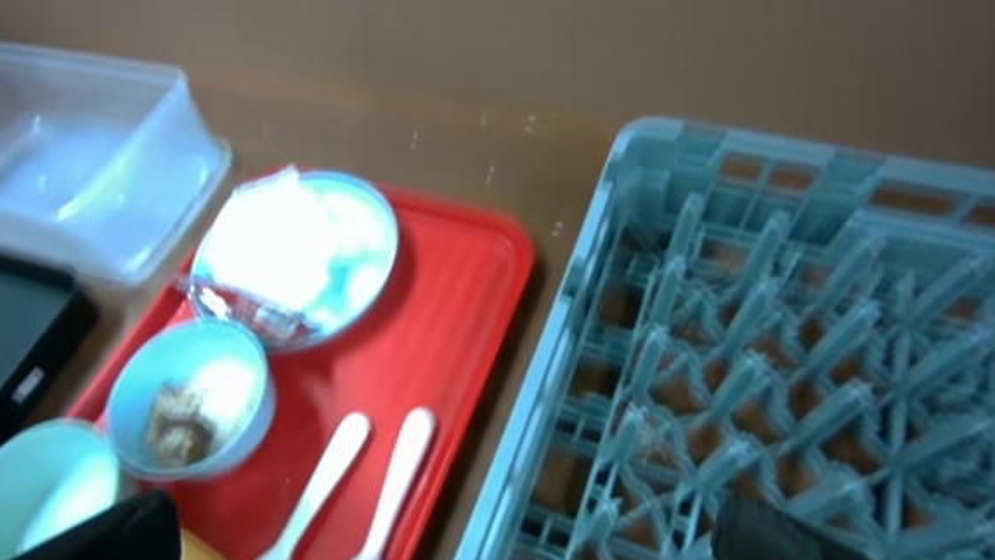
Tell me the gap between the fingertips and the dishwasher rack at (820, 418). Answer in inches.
Distance is 13.0 in.

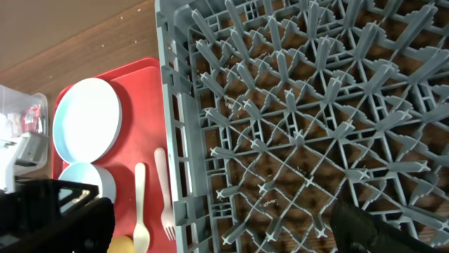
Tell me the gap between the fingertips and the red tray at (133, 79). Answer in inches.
Distance is 17.1 in.

